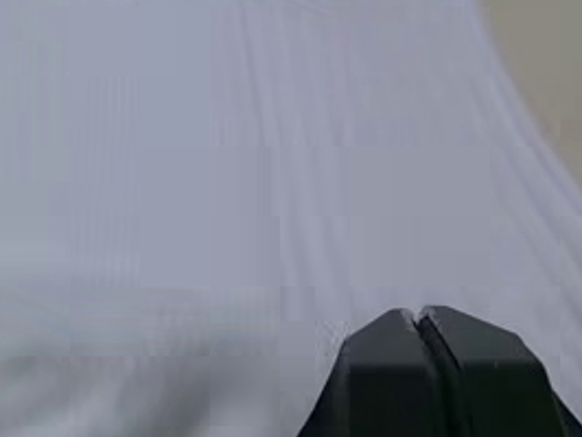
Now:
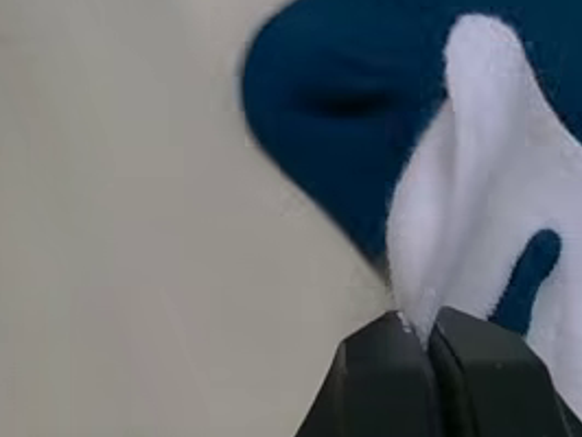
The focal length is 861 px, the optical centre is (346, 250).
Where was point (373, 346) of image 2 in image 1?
on the gripper
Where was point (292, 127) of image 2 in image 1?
out of view
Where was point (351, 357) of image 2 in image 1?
on the gripper
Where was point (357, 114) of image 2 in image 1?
out of view
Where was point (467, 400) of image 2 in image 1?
on the gripper
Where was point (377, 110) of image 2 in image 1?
out of view
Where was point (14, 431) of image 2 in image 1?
out of view
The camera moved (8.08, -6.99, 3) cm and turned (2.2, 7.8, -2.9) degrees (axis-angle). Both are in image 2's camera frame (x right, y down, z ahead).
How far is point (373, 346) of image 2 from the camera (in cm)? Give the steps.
In image 1: it moves with the camera, so can't triangulate
Estimated depth: about 8.2 cm
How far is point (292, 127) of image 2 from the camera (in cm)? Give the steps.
In image 1: out of view, so can't triangulate
Estimated depth: about 17.6 cm
